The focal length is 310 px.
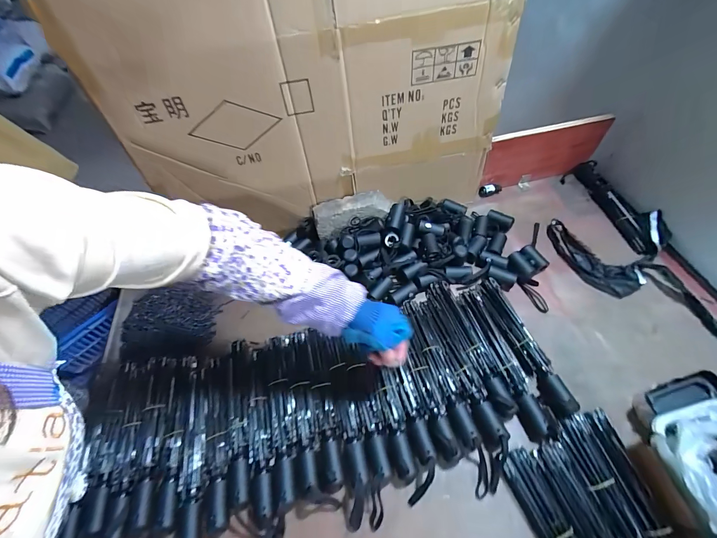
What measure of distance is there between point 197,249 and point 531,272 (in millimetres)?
640

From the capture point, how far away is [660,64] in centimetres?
64.5

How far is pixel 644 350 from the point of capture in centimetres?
58.0

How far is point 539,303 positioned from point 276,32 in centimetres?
69.3

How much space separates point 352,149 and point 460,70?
9.61 inches

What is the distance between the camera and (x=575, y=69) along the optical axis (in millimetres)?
733

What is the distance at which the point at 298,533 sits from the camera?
477 millimetres

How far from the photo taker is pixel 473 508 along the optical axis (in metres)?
0.471

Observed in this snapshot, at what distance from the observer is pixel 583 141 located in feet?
2.503

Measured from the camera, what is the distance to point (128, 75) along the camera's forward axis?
0.491 meters

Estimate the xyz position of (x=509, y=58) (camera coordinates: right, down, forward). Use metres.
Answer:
(0.276, -0.385, 0.565)

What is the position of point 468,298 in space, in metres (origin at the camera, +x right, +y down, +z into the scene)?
(0.228, 0.062, 0.641)

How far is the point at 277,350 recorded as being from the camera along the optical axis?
0.604 m

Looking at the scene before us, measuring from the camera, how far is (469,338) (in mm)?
597

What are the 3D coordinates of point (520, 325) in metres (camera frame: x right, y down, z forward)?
(0.312, 0.110, 0.599)

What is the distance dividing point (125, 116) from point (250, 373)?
49.9cm

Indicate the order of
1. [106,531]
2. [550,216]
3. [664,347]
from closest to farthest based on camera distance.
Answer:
[106,531], [664,347], [550,216]

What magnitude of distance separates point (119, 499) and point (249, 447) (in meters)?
0.206

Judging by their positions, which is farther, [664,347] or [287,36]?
[664,347]

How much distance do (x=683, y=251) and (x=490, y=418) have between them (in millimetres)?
587

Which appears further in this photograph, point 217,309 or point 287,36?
point 217,309

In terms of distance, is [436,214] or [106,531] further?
[436,214]

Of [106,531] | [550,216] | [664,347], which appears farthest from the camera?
[550,216]
